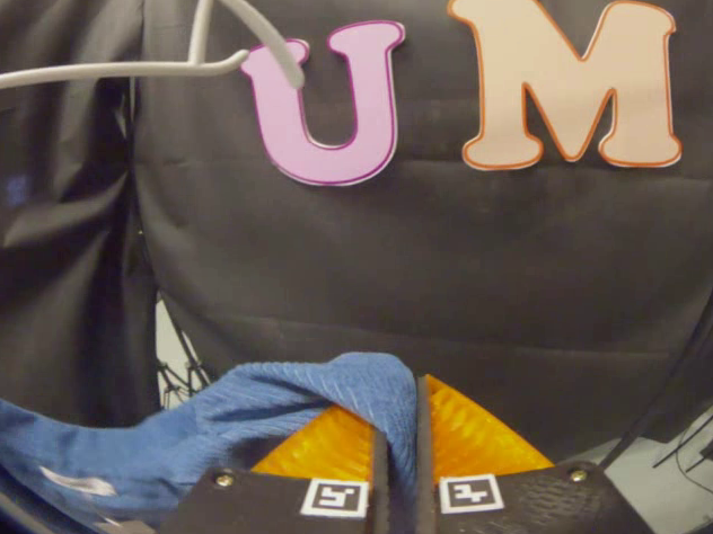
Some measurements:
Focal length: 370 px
Operator: how far away is the point at <445, 166> from the camera in this shot
A. 79.9 centimeters
B. 34.1 centimeters
C. 22.3 centimeters
D. 52.2 centimeters
Robot: D. 52.2 centimeters
Operator: how far away is the point at <647, 398> from the camera in this shot
A. 60.1 centimeters
B. 38.4 centimeters
Robot: A. 60.1 centimeters
Operator: how far away is the point at <549, 26> from the camera in this shot
A. 222.7 centimeters
B. 35.0 centimeters
C. 120.2 centimeters
D. 64.8 centimeters
Robot: B. 35.0 centimeters
Operator: how far away is the point at <486, 14> from the camera in this shot
A. 68.3 centimeters
B. 20.4 centimeters
C. 37.3 centimeters
D. 124.9 centimeters
Robot: C. 37.3 centimeters
Operator: how far away is the point at <535, 181> from the camera in this shot
A. 48.6 centimeters
B. 80.4 centimeters
Robot: A. 48.6 centimeters
Operator: how far away is the point at <380, 434> from the camera in this shot
A. 10.0 centimeters
B. 21.8 centimeters
C. 4.6 centimeters
Robot: A. 10.0 centimeters
Operator: Find the distance between the point at <420, 59> and the camera.
A. 30.7 centimeters
B. 45.0 centimeters
Robot: B. 45.0 centimeters
Operator: What is the Euclidean distance between the point at <486, 14> and the point at <420, 59>?
A. 34.0 centimeters
B. 54.0 centimeters
C. 21.4 centimeters
D. 13.5 centimeters
Robot: D. 13.5 centimeters
